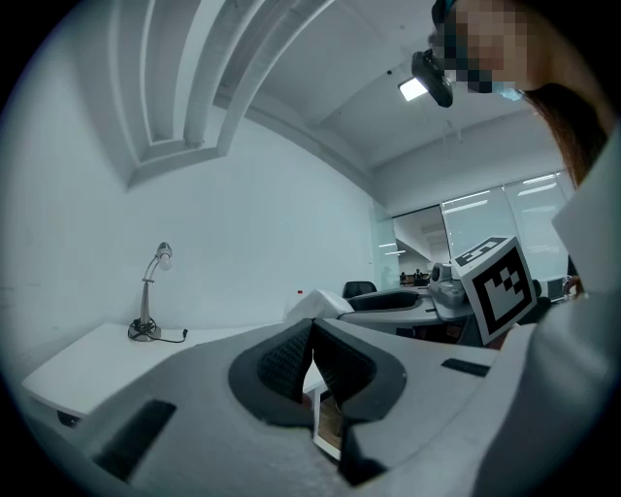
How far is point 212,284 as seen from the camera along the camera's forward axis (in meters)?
0.717

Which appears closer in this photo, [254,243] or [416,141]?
[254,243]

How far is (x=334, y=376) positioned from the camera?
0.074 meters

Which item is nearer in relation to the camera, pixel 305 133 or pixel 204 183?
pixel 204 183

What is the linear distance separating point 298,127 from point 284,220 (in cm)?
143.2

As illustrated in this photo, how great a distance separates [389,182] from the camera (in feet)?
8.355

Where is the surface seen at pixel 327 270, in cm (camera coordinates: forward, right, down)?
(129.4, 14.3, 20.0)

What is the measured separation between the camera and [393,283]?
219.1 cm

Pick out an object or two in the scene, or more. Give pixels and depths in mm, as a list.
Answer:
- tissue pack (315, 305): 166 mm

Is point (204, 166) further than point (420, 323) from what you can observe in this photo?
Yes

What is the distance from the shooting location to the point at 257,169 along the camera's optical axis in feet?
3.272

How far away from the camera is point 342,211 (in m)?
1.582

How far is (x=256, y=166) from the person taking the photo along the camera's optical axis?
996 millimetres

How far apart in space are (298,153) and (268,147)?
0.329m

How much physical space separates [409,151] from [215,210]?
11.059 feet

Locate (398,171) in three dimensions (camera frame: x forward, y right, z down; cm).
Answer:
(243.5, 169.7, -150.3)

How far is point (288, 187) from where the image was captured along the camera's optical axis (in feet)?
3.800

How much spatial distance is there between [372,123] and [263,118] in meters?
1.769
